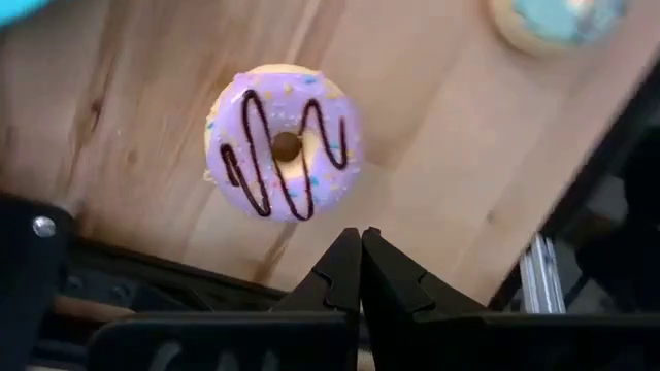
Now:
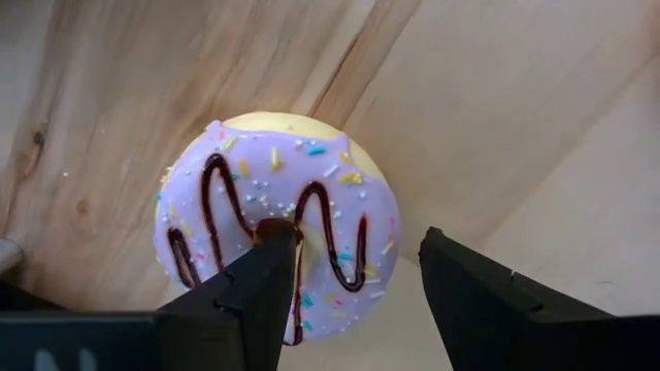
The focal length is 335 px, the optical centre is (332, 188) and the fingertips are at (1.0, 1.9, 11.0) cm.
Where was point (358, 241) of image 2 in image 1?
[340, 135]
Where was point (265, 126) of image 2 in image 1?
[277, 70]
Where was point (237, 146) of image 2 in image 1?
[263, 83]
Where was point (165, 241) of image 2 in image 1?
[218, 155]
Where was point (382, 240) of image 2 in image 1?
[353, 133]
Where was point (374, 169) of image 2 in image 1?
[340, 91]
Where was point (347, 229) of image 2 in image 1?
[333, 128]
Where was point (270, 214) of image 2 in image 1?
[285, 125]
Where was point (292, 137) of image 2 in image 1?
[294, 74]
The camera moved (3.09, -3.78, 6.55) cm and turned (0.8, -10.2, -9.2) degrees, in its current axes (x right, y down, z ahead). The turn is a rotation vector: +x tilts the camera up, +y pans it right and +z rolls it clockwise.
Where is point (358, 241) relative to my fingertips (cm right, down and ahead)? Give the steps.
Match in image 1: (340, 135)
Lens distortion: small
Without the rotation = (340, 135) rotated by (-0.8, 10.2, 9.2) degrees = (409, 145)
Disparity in y = 145 − 241 = -96 px
Pixels from centre = 145 − 188 = -43 px
Depth = (focal length × move down − pixels from centre × move ahead) ÷ disparity = (335 × (-3.78) − (-43) × 6.55) ÷ (-96) = (-1266.3 − (-281.65)) ÷ (-96) = -984.65 ÷ (-96) = 10.3 cm
Right of the camera = (x − centre x) × depth ÷ focal length = (358 − 332) × 10.3 ÷ 335 = 0.8 cm
Down from the camera = (y − centre y) × depth ÷ focal length = (241 − 188) × 10.3 ÷ 335 = 1.6 cm
Offset = (right, down, depth) − fingertips = (0.8, 1.6, 10.3) − (1.0, 1.9, 11.0) = (-0.2, -0.3, -0.7) cm
Would the fingertips close on that exact spot? yes
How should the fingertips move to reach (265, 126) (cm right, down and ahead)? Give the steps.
Match in image 1: (277, 70)
Lens distortion: small
Without the rotation = (277, 70) rotated by (-0.8, 10.2, 9.2) degrees = (356, 74)
Disparity in x = 356 − 265 = 91 px
Pixels from centre = 356 − 332 = 24 px
Depth = (focal length × move right − pixels from centre × move ahead) ÷ disparity = (335 × 3.09 − 24 × 6.55) ÷ 91 = (1035.15 − 157.2) ÷ 91 = 877.95 ÷ 91 = 9.6 cm
Right of the camera = (x − centre x) × depth ÷ focal length = (265 − 332) × 9.6 ÷ 335 = -1.9 cm
Down from the camera = (y − centre y) × depth ÷ focal length = (126 − 188) × 9.6 ÷ 335 = -1.8 cm
Offset = (right, down, depth) − fingertips = (-1.9, -1.8, 9.6) − (1.0, 1.9, 11.0) = (-2.9, -3.7, -1.4) cm
Would the fingertips close on that exact spot? no
